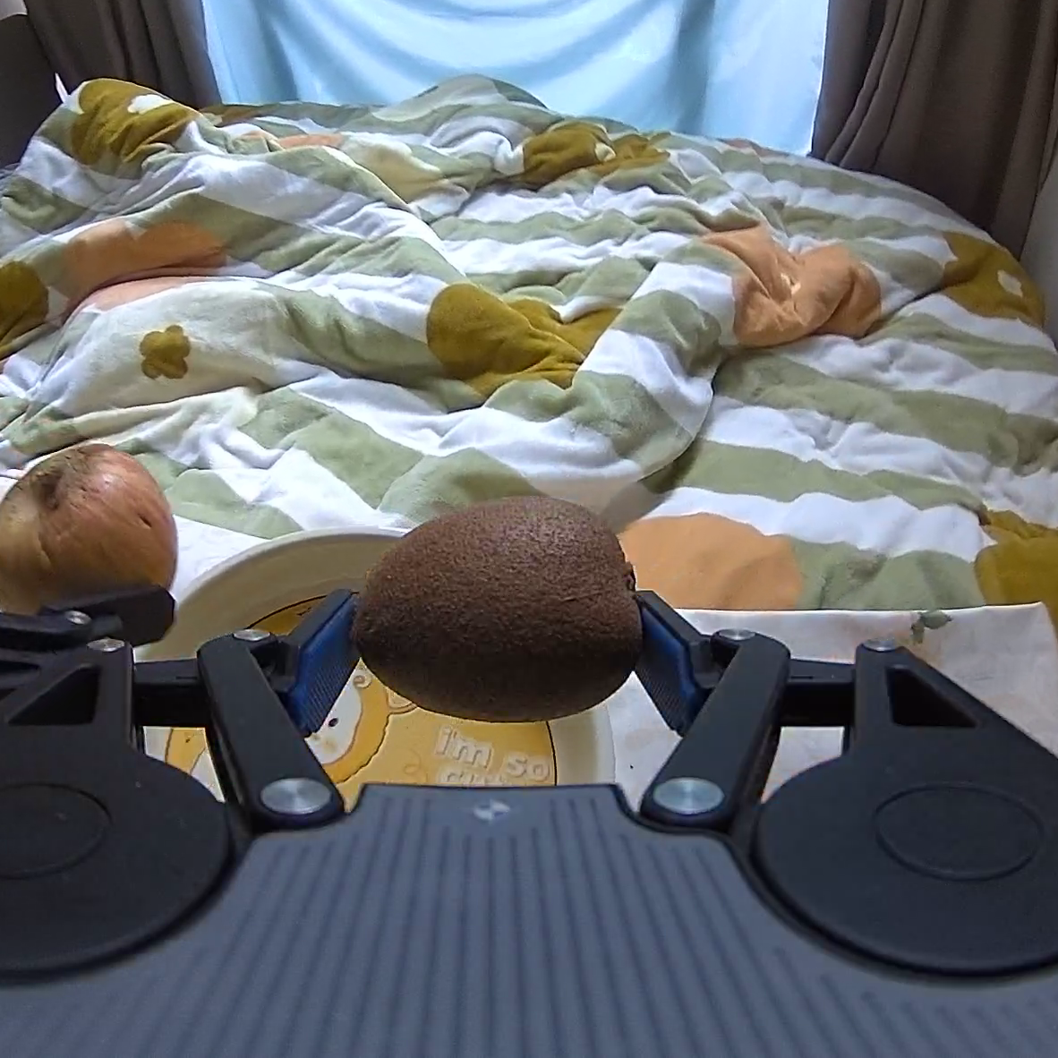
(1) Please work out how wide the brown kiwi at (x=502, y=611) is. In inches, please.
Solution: 2.1 inches
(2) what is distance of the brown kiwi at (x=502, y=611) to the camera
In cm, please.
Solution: 11.3 centimetres
